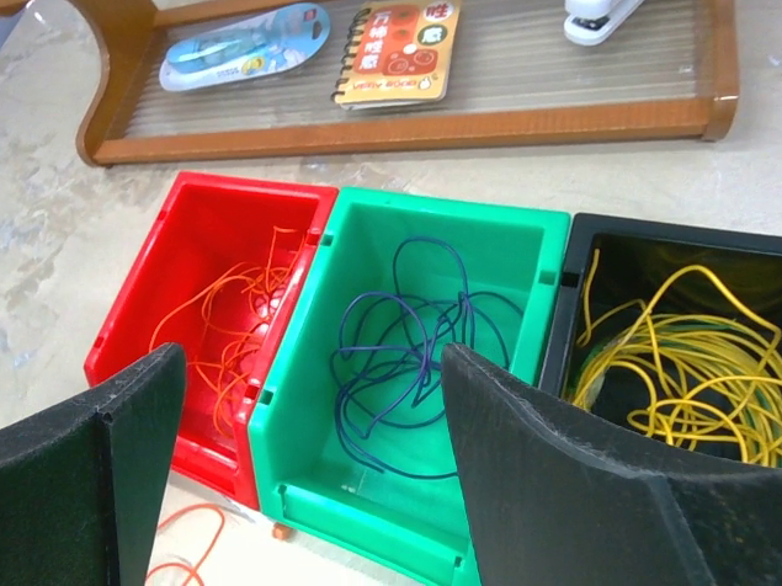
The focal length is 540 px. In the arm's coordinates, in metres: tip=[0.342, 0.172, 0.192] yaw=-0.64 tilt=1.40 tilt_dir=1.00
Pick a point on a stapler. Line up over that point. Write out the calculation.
Stapler: at (602, 22)
Where the gripper would land: (433, 467)
Error right in the image ~ 0.144 m
Error up in the image ~ 0.258 m
Image right, in the arm's axes = (cos(yaw), sin(yaw)) = (cos(-0.64), sin(-0.64)) = (0.802, -0.597)
Image up, in the arm's axes = (-sin(yaw), cos(yaw)) = (0.597, 0.802)
Move = error right * image right + error up * image up = 0.144 * (0.802, -0.597) + 0.258 * (0.597, 0.802) = (0.270, 0.121) m
Goal = tip + move = (0.342, 0.172) + (0.270, 0.121) = (0.612, 0.293) m
Distance to move = sqrt(0.270**2 + 0.121**2) = 0.296 m
Lined up before the move (within 0.02 m)? 0.296 >= 0.02, so no
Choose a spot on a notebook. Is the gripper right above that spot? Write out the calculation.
Notebook: at (397, 57)
Where the gripper would land: (433, 467)
Error right in the image ~ 0.011 m, ignoring height (the point only appears left of the landing spot because of the viewpoint)
Error up in the image ~ 0.286 m
Image right, in the arm's axes = (cos(yaw), sin(yaw)) = (cos(-0.64), sin(-0.64)) = (0.802, -0.597)
Image up, in the arm's axes = (-sin(yaw), cos(yaw)) = (0.597, 0.802)
Move = error right * image right + error up * image up = 0.011 * (0.802, -0.597) + 0.286 * (0.597, 0.802) = (0.180, 0.223) m
Goal = tip + move = (0.342, 0.172) + (0.180, 0.223) = (0.522, 0.395) m
Distance to move = sqrt(0.180**2 + 0.223**2) = 0.287 m
Lined up (within 0.02 m)? 0.287 >= 0.02, so no
